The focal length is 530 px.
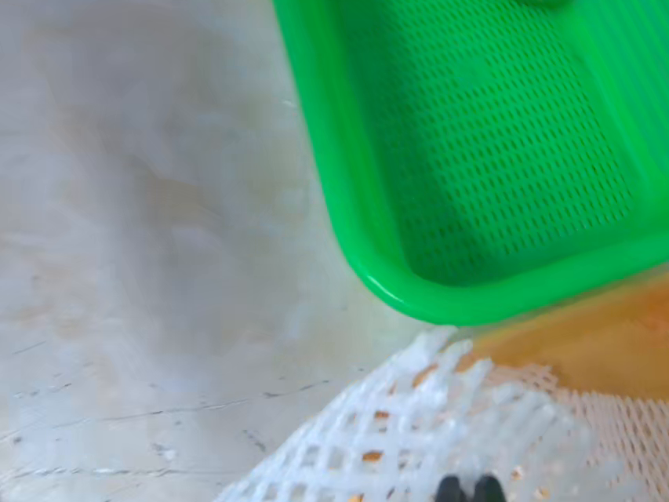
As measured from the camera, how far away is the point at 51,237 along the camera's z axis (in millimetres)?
374

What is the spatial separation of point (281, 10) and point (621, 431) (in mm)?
297

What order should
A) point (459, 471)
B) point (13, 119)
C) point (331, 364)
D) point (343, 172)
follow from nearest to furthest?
point (459, 471)
point (343, 172)
point (331, 364)
point (13, 119)

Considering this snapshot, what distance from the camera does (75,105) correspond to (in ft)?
1.329

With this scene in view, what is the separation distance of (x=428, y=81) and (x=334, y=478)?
1.059 ft

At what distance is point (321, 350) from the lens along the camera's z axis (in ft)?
1.107

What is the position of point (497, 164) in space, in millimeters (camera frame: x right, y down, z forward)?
(121, -59, 365)

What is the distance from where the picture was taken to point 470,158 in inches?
14.51

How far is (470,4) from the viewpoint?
41.3 centimetres

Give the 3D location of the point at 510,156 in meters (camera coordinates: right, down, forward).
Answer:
(0.132, -0.065, 0.367)

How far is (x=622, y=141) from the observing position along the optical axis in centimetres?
36.4

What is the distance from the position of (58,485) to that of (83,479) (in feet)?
0.039

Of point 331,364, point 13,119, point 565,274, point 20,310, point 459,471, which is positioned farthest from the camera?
point 13,119

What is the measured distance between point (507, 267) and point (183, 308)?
0.674 feet

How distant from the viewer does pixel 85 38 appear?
0.423 m

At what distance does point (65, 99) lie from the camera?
40.7cm

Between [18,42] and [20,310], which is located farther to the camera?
[18,42]

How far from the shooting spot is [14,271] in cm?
36.9

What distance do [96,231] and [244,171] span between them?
0.095 meters

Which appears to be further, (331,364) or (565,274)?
(331,364)

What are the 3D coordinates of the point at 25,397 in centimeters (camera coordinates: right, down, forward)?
(-16.3, 7.3, 34.4)

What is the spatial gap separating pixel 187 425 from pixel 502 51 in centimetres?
32.8

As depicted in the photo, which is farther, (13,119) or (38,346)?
(13,119)
